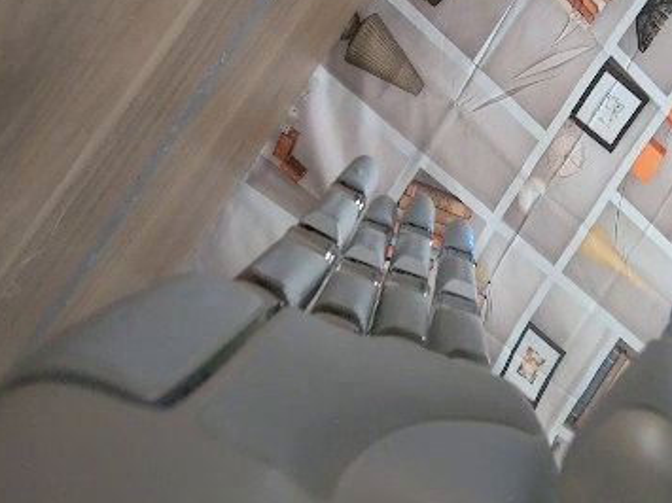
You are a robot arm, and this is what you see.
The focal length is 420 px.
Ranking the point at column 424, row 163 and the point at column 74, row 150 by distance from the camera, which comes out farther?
the point at column 424, row 163

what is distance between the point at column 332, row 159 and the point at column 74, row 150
roughly 38.6 centimetres

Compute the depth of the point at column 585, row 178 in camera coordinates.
roughly 61.5 centimetres

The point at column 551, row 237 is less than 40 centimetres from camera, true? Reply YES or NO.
NO

